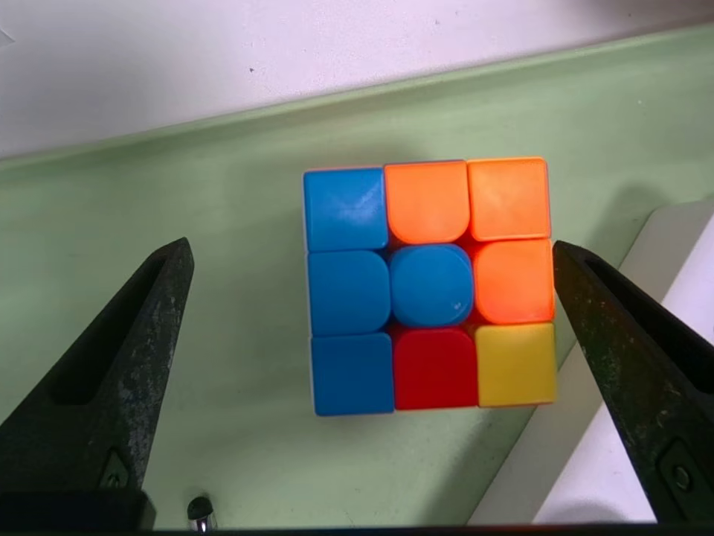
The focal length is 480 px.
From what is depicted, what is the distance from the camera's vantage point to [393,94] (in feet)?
0.547

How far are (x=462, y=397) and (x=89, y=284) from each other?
129 millimetres

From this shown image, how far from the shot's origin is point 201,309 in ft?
0.535

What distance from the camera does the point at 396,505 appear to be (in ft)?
0.540

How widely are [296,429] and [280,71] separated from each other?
0.124 meters

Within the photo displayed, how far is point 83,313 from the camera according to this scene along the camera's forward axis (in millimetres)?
161

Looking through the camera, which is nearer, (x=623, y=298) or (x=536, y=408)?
(x=623, y=298)

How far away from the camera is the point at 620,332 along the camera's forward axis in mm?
95

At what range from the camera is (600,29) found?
0.175 m

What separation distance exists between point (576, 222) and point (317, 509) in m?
0.134

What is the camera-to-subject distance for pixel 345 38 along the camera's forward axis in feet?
0.556

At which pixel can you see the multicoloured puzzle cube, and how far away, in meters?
[430,284], 0.108 meters

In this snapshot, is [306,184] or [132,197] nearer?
[306,184]

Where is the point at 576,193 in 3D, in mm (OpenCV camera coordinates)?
(77, -26, 172)

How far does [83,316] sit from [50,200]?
1.64 inches

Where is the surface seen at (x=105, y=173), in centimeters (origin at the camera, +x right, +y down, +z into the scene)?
(-8.7, -3.3, 16.2)

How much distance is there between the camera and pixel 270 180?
166mm

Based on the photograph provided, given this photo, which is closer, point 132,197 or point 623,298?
point 623,298
